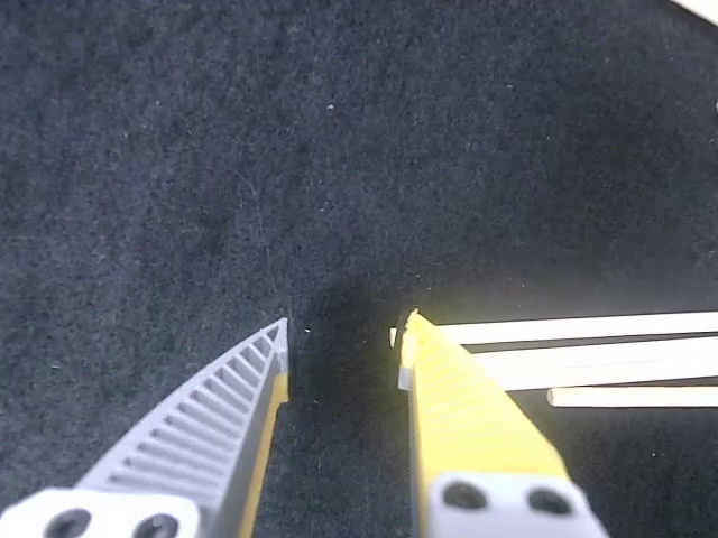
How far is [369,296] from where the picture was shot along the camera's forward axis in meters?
0.143

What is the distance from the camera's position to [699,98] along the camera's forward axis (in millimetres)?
149

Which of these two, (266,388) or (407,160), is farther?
(407,160)

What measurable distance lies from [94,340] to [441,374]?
0.093 meters

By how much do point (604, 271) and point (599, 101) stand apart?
49 millimetres

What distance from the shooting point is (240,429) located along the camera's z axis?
3.62 inches

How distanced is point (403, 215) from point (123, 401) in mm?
92

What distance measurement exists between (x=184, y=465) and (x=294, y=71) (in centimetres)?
10.3

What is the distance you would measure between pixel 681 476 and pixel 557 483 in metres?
0.104

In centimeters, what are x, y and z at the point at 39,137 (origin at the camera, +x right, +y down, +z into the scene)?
(-8.1, -3.3, 13.6)

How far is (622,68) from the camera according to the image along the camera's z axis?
14.7 cm

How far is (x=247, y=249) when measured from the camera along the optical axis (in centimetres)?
14.0

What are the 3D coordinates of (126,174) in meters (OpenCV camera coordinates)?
(-0.059, -0.024, 0.138)

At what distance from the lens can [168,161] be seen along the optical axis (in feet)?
0.453

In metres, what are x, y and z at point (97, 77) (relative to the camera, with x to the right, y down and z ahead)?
(-0.066, -0.049, 0.136)

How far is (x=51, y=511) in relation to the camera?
69 millimetres

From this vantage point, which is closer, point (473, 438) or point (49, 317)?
point (473, 438)

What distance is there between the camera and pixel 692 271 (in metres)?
0.149

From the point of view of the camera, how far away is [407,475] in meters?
0.146

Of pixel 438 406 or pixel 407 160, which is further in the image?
pixel 407 160

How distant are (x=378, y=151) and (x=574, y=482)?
4.37 inches
